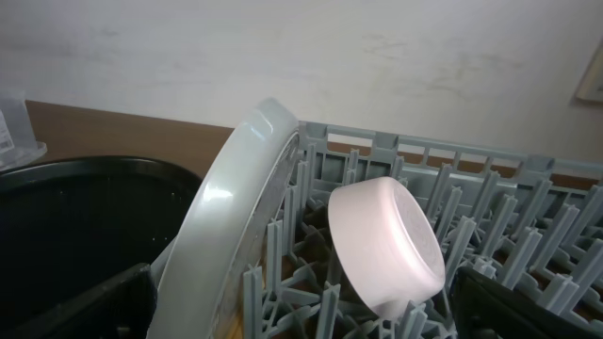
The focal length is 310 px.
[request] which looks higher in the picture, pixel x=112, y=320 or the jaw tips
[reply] The jaw tips
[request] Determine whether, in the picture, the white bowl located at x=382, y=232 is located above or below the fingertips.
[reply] Above
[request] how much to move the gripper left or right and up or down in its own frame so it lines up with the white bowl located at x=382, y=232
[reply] Right: 60mm; down: 64mm
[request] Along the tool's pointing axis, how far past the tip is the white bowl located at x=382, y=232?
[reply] 113mm
